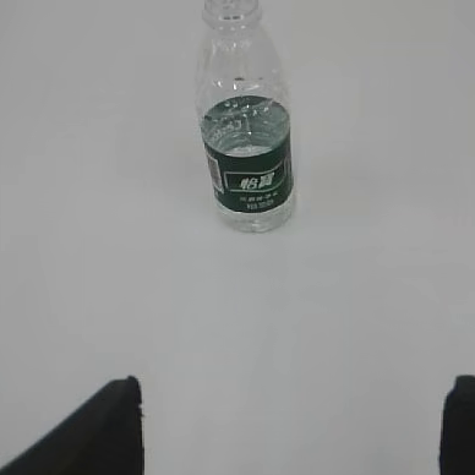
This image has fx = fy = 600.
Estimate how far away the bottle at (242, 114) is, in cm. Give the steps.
True span ~ 5.7 cm
Endpoints: (197, 120), (287, 110)
Span in pixels = sqrt((287 - 197)**2 + (120 - 110)**2) = 91 px
Depth = focal length * true span / span in pixels = 600 * 5.7 / 91 = 37.6 cm
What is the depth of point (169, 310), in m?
0.40
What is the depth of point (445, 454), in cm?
11.7
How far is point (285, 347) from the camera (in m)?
0.38
